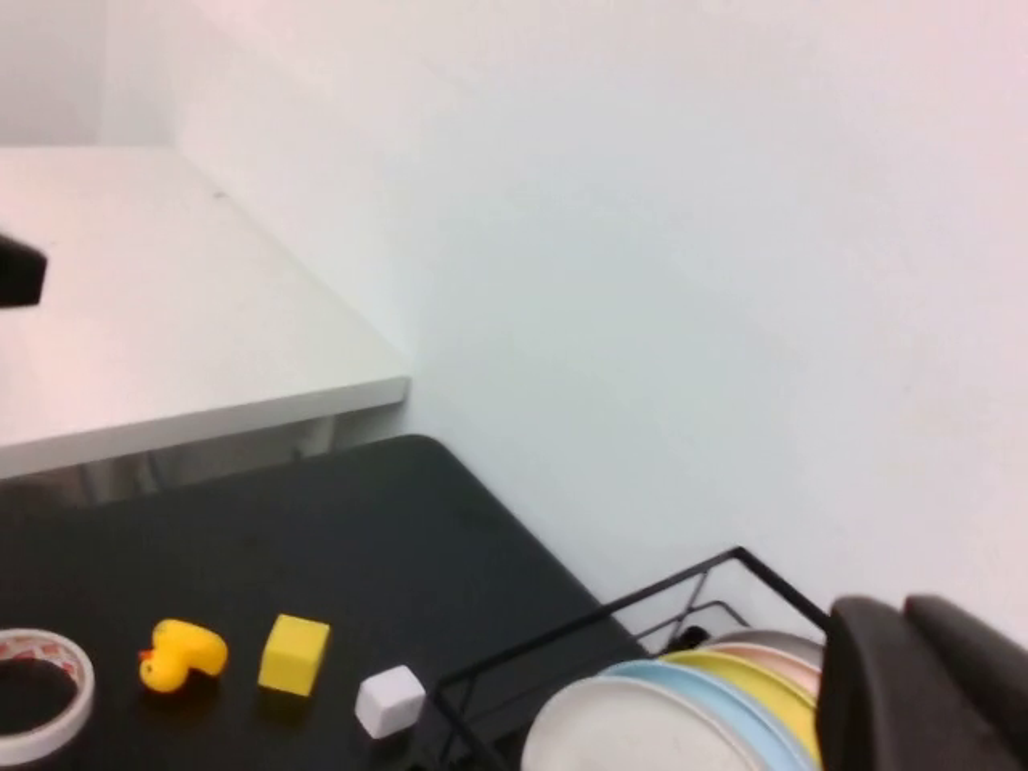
**Quick check: width of the small white block at pixel <391, 697>? No need to be exact.**
2 inches

**the small white block at pixel <391, 697> vs the light blue plate at pixel <741, 710>, which is further away**
the small white block

**Would you say the small yellow block at pixel <291, 662> is wider than 0.68 inches? Answer yes or no.**
yes

**Camera distance of the small yellow block at pixel <291, 662>? No need to be exact.**
26 inches

